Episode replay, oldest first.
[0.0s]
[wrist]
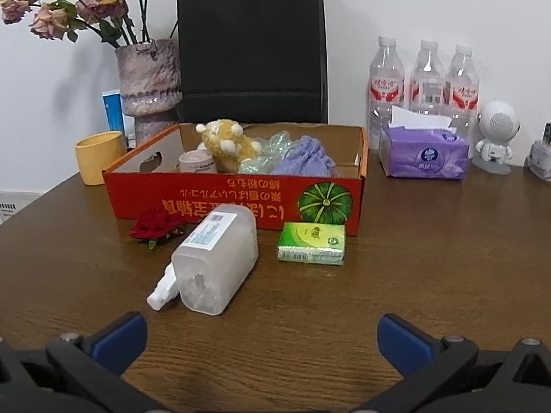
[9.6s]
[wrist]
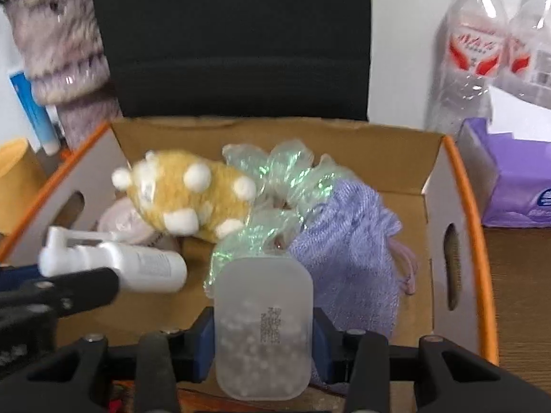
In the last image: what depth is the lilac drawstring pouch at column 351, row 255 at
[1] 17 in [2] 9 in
[2]
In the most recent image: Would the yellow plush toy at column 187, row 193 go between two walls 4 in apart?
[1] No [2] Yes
[2]
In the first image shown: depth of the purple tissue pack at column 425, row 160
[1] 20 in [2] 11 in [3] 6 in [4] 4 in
[1]
